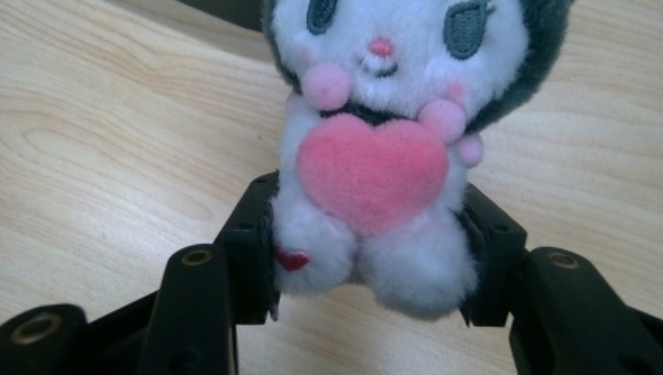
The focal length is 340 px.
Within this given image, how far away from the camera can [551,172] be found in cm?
17.2

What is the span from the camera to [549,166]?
0.564ft

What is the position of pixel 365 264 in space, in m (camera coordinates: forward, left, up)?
(0.073, -0.007, -0.017)

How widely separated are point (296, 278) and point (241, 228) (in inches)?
0.66

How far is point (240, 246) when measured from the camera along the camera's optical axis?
73mm

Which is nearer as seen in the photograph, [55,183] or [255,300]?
[255,300]

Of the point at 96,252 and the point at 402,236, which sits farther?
the point at 96,252

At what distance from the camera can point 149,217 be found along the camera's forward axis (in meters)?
0.168

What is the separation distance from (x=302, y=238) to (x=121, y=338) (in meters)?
0.039

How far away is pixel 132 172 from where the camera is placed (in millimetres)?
170

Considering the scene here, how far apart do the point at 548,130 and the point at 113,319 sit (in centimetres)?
19.5

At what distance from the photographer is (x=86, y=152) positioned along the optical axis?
0.557 feet

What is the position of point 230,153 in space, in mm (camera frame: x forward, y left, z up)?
(170, 50, 17)

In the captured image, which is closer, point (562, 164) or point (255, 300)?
point (255, 300)

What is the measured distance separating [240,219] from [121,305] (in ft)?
0.431

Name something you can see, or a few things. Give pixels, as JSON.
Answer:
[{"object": "small plush toy", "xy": [376, 147]}]

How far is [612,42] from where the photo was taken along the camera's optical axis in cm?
17.5

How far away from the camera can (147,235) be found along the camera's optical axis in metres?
0.168
